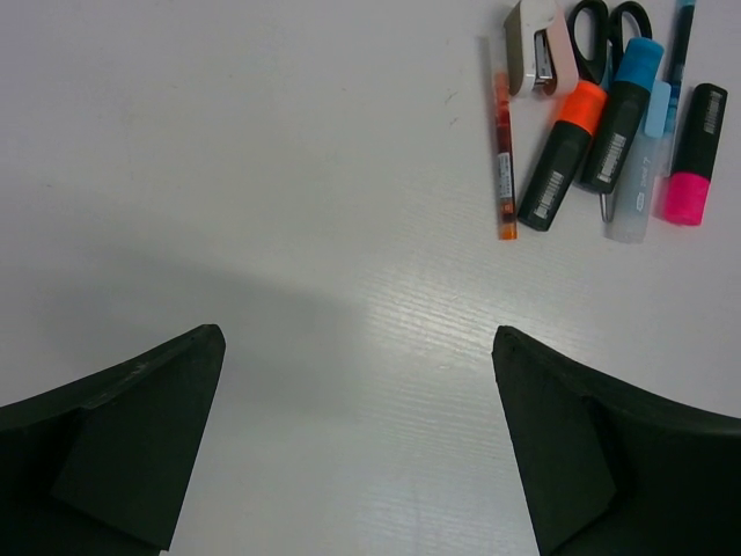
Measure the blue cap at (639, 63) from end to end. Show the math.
Real span ~ 3.0 cm
Opposite edges: (633, 82), (647, 40)
Apparent span = sqrt((647 - 633)**2 + (82 - 40)**2) = 44 px
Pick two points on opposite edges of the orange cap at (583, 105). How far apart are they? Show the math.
Real span ~ 2.5 cm
Opposite edges: (568, 98), (601, 113)
Apparent span = sqrt((601 - 568)**2 + (113 - 98)**2) = 36 px
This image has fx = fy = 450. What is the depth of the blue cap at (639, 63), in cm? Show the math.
Distance from the camera = focal length * real span / apparent span = 450 * 3.0 / 44 = 30.7 cm
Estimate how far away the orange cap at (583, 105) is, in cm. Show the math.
Distance from the camera = focal length * real span / apparent span = 450 * 2.5 / 36 = 31.2 cm
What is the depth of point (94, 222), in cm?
26.8
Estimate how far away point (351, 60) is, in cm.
29.5
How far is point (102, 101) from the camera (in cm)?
27.1
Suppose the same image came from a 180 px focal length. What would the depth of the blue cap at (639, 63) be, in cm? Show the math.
Distance from the camera = focal length * real span / apparent span = 180 * 3.0 / 44 = 12.3 cm
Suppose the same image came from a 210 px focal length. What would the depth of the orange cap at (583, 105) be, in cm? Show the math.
Distance from the camera = focal length * real span / apparent span = 210 * 2.5 / 36 = 14.6 cm
